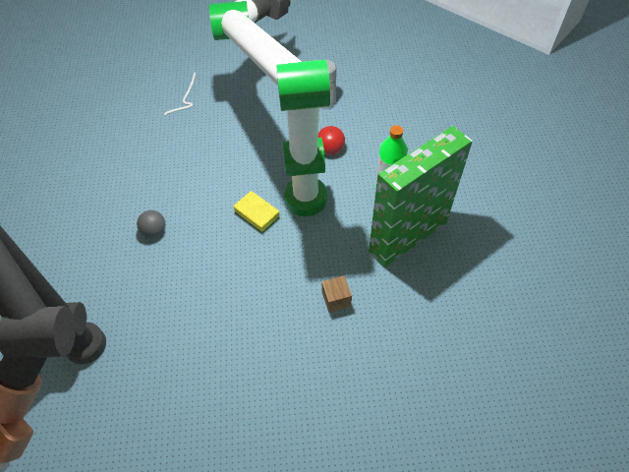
**Question:** From this vantage point, how far off is the block seen at (336, 294), in feet? Just the number.
**Answer:** 3.9

**Question:** Distance of the sponge seen at (257, 211) relative to the block seen at (336, 294), in feet? Just the number.
**Answer:** 1.0

**Question:** What's the z-distance of the sponge seen at (257, 211) from the camera, in feet? Just the number.
**Answer:** 4.4

**Question:** Can you estimate how far the ball seen at (150, 223) is from the spot at (396, 219), in feet? Just the number.
**Answer:** 1.9

**Question:** How much more distant from the viewpoint is the spot at (273, 211) than the box seen at (417, 195), in feet? Just the number.
**Answer:** 0.7

**Question:** Checking: how far is the spot at (531, 276) from my camera right now, in feet? Just the number.
**Answer:** 4.2

**Question:** how much deeper in the frame is the spot at (250, 218) than the spot at (90, 351)
Give it in feet. Just the number.
**Answer:** 0.6

**Question:** Checking: how far is the ball seen at (150, 223) from my camera right now, in feet? Just the number.
**Answer:** 4.3

